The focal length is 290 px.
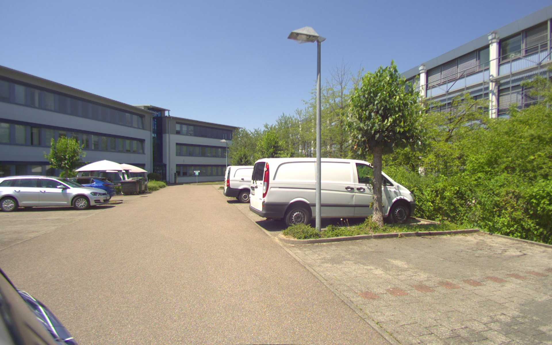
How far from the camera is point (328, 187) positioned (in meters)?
7.65

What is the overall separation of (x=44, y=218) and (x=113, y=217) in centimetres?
251

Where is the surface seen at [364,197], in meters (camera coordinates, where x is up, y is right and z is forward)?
(-0.68, 2.55, 7.92)

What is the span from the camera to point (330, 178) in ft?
25.3

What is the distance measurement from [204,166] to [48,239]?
42241mm

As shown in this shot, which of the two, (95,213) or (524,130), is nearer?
(524,130)

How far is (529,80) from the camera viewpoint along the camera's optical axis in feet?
21.7

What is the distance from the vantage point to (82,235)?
7357 mm

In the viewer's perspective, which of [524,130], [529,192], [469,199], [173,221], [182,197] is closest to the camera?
[529,192]

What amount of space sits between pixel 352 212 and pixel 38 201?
12.8 metres

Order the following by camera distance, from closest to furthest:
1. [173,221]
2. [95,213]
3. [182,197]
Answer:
[173,221] < [95,213] < [182,197]

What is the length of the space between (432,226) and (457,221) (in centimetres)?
166

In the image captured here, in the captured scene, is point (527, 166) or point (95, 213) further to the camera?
point (95, 213)

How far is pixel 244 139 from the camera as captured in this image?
139 feet

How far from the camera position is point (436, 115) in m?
11.5

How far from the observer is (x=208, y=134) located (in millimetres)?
49292

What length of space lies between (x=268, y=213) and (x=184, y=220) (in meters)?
3.60

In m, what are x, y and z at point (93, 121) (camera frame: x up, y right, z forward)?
(5.16, -18.99, 30.58)

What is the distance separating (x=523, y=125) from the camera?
7813mm

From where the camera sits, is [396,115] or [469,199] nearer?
[396,115]

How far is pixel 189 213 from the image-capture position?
11.2 m

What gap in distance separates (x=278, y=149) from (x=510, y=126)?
11.1 m

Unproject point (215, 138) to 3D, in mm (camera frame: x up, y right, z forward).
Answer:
(5649, -9876, 50585)
